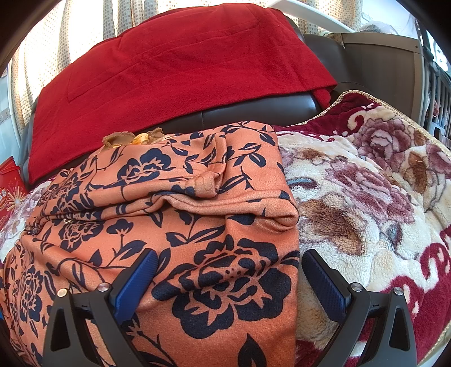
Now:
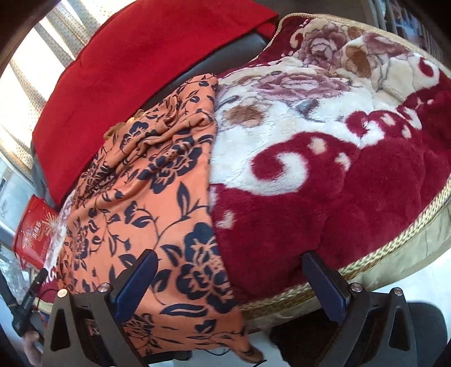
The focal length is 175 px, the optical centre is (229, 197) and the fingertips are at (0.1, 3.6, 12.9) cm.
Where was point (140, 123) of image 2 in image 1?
[160, 153]
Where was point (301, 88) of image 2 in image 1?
[381, 200]
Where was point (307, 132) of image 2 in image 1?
[400, 276]
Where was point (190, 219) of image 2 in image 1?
out of view
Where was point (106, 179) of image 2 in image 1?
[83, 215]
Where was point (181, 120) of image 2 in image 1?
[246, 194]
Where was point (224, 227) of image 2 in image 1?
out of view
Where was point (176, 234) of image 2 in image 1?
out of view
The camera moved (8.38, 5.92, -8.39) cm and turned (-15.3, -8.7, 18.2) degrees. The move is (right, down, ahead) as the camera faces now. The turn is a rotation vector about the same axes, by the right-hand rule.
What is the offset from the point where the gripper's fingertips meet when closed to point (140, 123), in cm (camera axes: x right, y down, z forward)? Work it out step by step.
In image 1: (160, 153)
Lens distortion: too large to triangulate
Depth by eye ≈ 25.0 cm
Right of the camera ≈ -15.2 cm
Down from the camera ≈ -12.6 cm
From the fingertips = (right, down, depth) - fingertips = (-15.2, -12.6, 25.0) - (0.1, 3.6, 12.9) = (-15.3, -16.2, 12.1) cm
Between the fingers? no
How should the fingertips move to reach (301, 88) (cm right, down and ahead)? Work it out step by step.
In image 1: (381, 200)
Lens distortion: too large to triangulate
Depth by eye ≈ 19.1 cm
Right of the camera ≈ 9.9 cm
Down from the camera ≈ -15.0 cm
From the fingertips = (right, down, depth) - fingertips = (9.9, -15.0, 19.1) - (0.1, 3.6, 12.9) = (9.8, -18.6, 6.2) cm
Between the fingers? no
